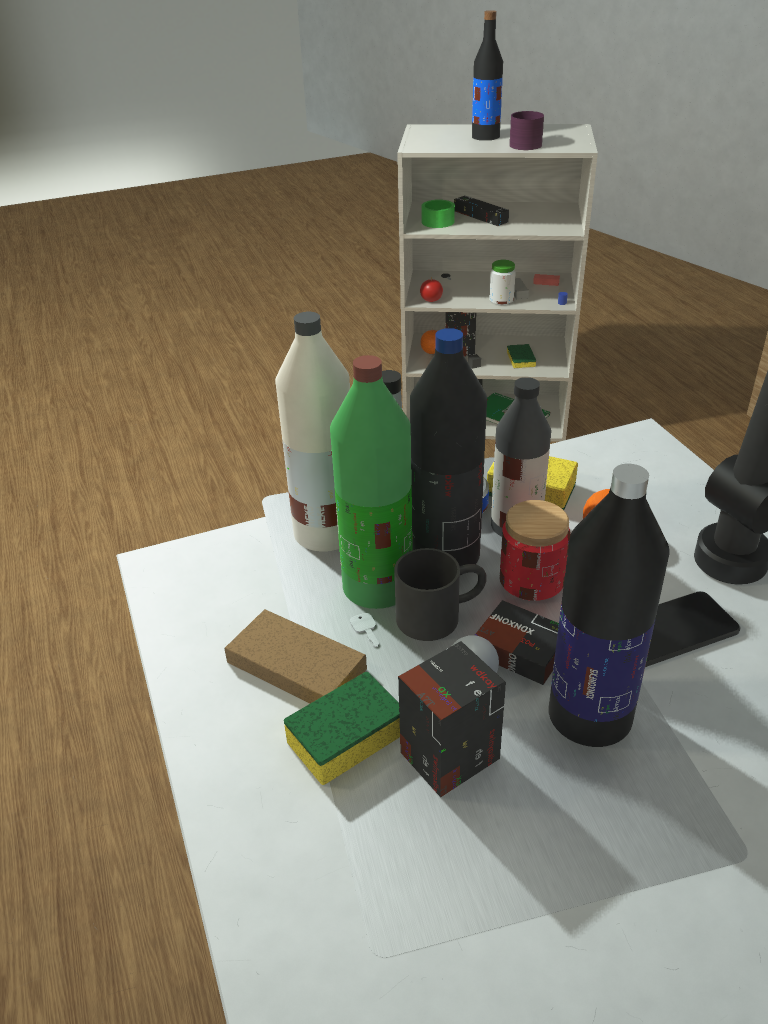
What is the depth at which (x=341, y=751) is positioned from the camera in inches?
34.49

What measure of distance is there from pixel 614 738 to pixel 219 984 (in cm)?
43.8

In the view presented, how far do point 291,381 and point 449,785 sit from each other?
0.48 meters

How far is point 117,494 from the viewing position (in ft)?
8.79

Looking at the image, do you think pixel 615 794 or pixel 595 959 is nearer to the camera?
pixel 595 959

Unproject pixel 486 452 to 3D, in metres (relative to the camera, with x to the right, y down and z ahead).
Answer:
(0.320, -0.186, 2.795)

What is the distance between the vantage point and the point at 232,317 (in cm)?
361.4

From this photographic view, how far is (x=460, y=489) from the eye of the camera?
3.439 ft

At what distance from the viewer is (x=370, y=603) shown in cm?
108.0

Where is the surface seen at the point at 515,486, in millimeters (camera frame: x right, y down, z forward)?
(165, -32, 1126)

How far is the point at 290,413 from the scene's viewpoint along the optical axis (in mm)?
1053

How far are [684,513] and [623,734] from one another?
1.333ft

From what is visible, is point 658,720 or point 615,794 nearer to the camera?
point 615,794

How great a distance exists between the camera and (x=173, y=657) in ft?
3.38

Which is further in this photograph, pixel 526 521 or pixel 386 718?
pixel 526 521

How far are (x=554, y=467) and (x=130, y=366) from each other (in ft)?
7.97

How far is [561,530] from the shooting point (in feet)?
3.39
